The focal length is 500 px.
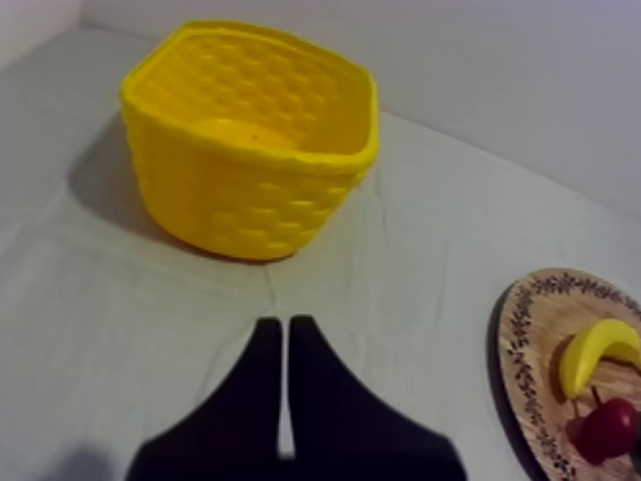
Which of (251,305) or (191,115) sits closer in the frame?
(251,305)

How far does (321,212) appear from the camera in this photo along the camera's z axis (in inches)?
14.24

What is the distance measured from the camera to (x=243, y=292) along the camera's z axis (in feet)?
1.198

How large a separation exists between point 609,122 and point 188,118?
0.596m

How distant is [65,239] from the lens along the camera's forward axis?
1.124ft

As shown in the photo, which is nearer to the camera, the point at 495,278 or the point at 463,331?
the point at 463,331

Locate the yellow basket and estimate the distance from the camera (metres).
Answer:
(233, 193), 0.324 metres

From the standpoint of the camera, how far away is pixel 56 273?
31.9cm

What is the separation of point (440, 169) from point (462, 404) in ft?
1.110

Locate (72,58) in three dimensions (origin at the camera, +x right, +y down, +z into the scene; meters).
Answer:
(-0.314, -0.237, 0.546)

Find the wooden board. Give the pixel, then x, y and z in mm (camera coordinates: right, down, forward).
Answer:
(517, 371), at (165, 107, 377)

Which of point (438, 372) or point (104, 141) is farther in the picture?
point (104, 141)

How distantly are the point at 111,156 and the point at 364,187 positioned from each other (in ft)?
0.849

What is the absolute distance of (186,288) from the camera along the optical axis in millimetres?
349

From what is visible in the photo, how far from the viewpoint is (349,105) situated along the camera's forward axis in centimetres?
45.6

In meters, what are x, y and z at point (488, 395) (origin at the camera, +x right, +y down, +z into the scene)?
(0.134, 0.122, 0.362)

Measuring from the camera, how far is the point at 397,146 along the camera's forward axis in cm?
61.4

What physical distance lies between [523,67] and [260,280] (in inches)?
19.17

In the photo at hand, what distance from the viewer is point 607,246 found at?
2.020 ft
